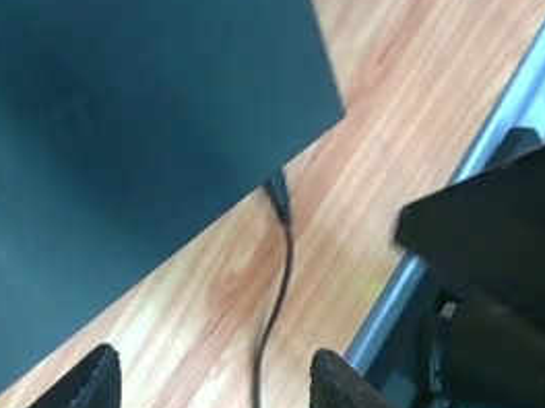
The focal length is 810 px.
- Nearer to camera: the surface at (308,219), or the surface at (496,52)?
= surface at (308,219)
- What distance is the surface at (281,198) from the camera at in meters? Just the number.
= 0.269
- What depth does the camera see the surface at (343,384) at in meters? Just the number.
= 0.121
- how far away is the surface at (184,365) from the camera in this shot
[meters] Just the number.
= 0.270
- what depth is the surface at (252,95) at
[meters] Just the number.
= 0.240
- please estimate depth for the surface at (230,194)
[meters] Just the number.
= 0.239
